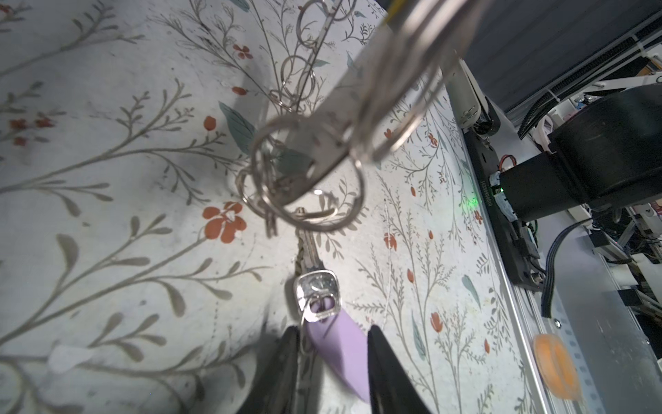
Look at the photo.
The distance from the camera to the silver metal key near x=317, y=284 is 0.112 m.
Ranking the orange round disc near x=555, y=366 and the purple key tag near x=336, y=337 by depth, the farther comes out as the orange round disc.
